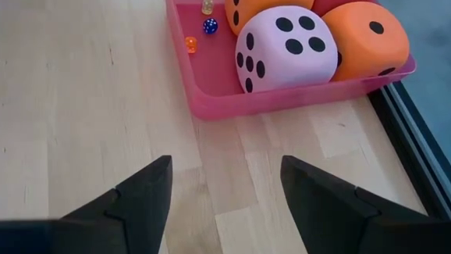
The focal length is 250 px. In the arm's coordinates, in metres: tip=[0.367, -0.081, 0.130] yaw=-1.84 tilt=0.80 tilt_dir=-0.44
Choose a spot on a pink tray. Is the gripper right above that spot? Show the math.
Pink tray: pixel (215, 101)
Going straight down, the gripper lands at: (189, 207)
Gap right in the image ≈ 0.015 m
Gap up in the image ≈ 0.087 m
Image right, in the arm's axes = (cos(yaw), sin(yaw)) = (cos(-1.84), sin(-1.84)) = (-0.266, -0.964)
Image up, in the arm's axes = (-sin(yaw), cos(yaw)) = (0.964, -0.266)
Move = gap right * image right + gap up * image up = 0.015 * (-0.266, -0.964) + 0.087 * (0.964, -0.266) = (0.080, -0.038) m
New position = tip + move = (0.367, -0.081) + (0.080, -0.038) = (0.447, -0.119) m
Distance to move = sqrt(0.080^2 + (-0.038)^2) = 0.089 m
Lined up (within 0.02 m)? 0.089 >= 0.02, so no
